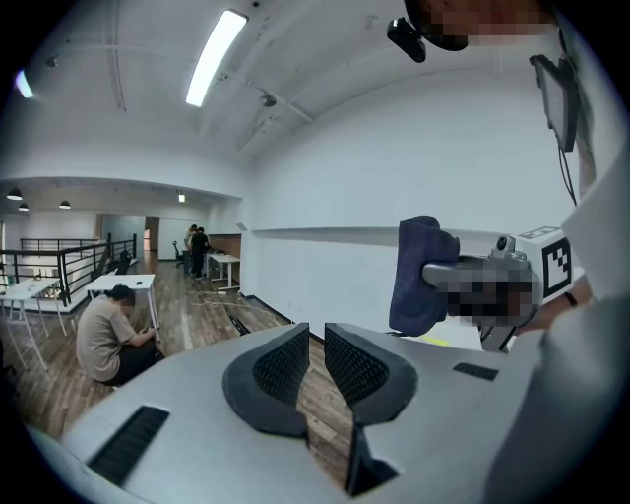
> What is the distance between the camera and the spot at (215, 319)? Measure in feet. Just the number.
6.6
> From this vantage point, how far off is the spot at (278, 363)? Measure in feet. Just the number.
0.2
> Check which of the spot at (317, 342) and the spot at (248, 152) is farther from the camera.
spot at (248, 152)
